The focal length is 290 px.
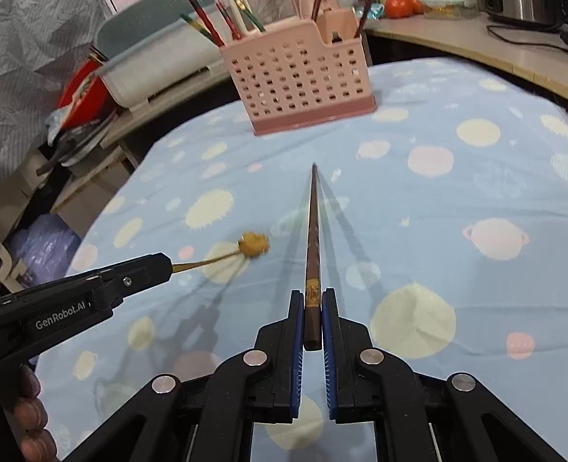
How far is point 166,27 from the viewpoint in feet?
1.93

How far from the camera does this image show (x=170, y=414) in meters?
0.06

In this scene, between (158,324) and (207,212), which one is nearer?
(158,324)

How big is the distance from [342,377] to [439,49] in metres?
0.63

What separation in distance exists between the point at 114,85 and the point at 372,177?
0.77 meters

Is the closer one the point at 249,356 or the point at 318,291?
the point at 249,356

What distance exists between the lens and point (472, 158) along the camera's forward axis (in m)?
0.24

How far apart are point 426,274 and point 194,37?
783 mm

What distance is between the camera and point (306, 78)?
1.136ft

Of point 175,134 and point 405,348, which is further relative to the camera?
point 175,134

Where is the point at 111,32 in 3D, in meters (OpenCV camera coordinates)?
(-0.564, -0.612, 0.658)

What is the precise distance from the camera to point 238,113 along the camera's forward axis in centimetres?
53.0

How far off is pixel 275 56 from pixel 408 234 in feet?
0.91

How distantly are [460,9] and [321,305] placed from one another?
34.54 inches

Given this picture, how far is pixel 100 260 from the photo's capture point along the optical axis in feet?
1.13

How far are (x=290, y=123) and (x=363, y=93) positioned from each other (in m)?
0.11

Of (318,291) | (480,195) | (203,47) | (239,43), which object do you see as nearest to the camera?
(318,291)

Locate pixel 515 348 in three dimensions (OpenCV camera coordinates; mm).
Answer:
(131, 69, 121)

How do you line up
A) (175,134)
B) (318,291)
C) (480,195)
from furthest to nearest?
(175,134) > (480,195) > (318,291)

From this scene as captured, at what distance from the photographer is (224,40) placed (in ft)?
2.22

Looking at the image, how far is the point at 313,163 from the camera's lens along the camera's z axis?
1.044ft

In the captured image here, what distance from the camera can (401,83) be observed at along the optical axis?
1.329 feet

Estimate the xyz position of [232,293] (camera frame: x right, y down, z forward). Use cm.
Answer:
(-4.2, 5.0, 23.1)
